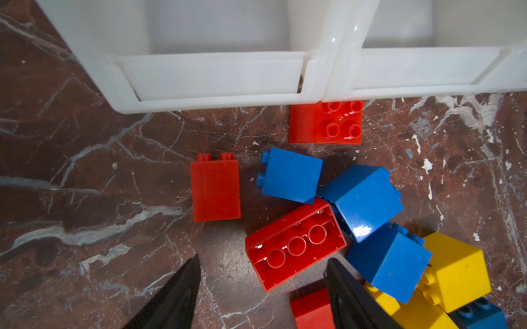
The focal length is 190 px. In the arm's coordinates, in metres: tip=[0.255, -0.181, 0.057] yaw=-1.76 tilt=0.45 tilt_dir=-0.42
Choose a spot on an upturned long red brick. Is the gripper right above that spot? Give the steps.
Upturned long red brick: at (295, 247)
Going straight down, the gripper lands at: (255, 240)
Offset right in the picture ≈ 0.029 m
Offset up in the picture ≈ -0.006 m
Picture right, in the arm's axes = (cos(yaw), sin(yaw)) = (cos(-1.76), sin(-1.76)) = (-0.188, -0.982)
Picture up, in the arm's axes = (-sin(yaw), cos(yaw)) = (0.982, -0.188)
Move = offset right × picture right + offset up × picture up = 0.029 × (-0.188, -0.982) + (-0.006) × (0.982, -0.188) = (-0.011, -0.027) m
Goal = tip + move = (0.255, -0.181) + (-0.011, -0.027) = (0.244, -0.208) m
Distance to move = √((-0.011)² + (-0.027)²) = 0.029 m
Lined up (within 0.02 m)? 0.029 ≥ 0.02, so no
